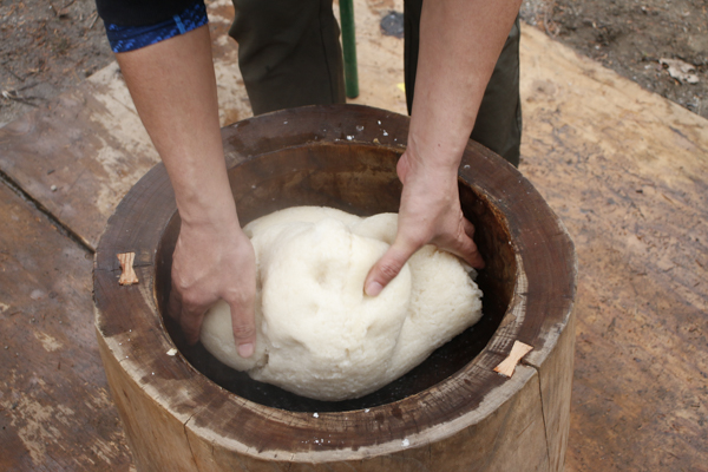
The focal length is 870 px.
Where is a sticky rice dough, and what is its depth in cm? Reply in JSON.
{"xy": [338, 306], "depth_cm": 98.8}
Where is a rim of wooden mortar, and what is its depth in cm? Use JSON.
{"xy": [353, 424], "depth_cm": 87.7}
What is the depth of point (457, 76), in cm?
94.4
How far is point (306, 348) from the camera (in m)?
0.990
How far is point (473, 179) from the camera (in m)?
1.083
